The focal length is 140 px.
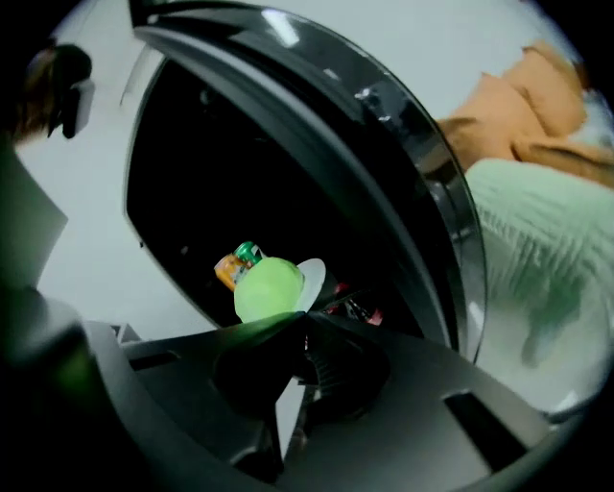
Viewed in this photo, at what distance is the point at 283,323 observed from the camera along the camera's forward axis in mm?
82

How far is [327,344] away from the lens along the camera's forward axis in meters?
0.081

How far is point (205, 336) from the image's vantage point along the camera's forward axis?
0.050 meters

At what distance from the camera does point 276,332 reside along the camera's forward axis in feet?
0.230

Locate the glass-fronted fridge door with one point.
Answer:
(384, 162)

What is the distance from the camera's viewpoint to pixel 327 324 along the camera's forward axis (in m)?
0.082
